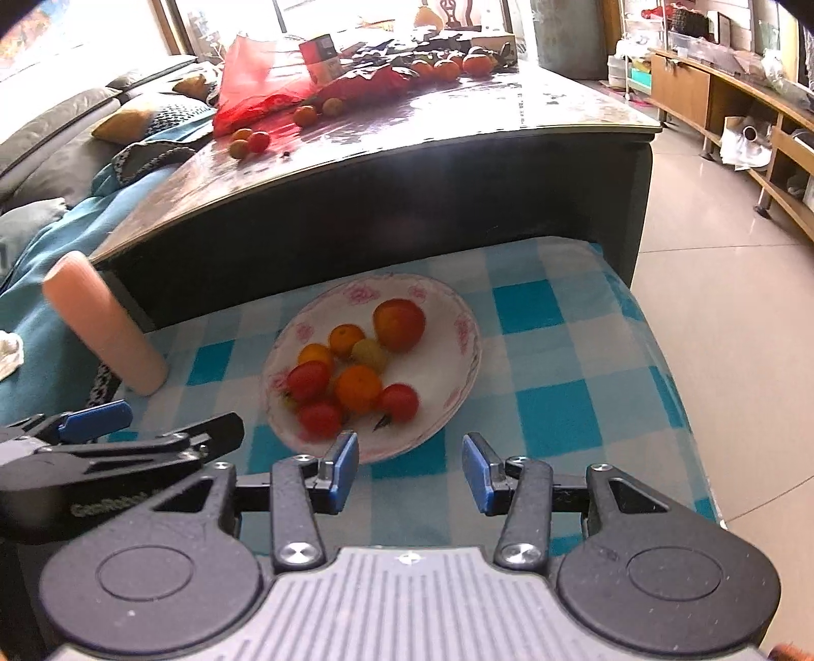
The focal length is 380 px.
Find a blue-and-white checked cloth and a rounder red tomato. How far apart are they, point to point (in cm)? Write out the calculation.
Blue-and-white checked cloth: pixel (575, 386), depth ≈ 26.8 cm
Rounder red tomato: pixel (309, 380), depth ≈ 27.1 cm
Offset across the image ≈ 20.0 cm
Depth offset = 27.1 − 26.8 = 0.3 cm
Distance = √(offset across the image² + depth offset²) = √(20.0² + 0.3²) = 20.0 cm
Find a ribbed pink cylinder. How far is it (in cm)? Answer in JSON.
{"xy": [89, 304], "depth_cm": 27.2}
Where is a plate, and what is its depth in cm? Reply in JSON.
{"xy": [442, 365], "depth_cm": 29.8}
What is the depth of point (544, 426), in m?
0.257
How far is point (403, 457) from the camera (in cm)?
27.1
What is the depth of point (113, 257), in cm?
33.2
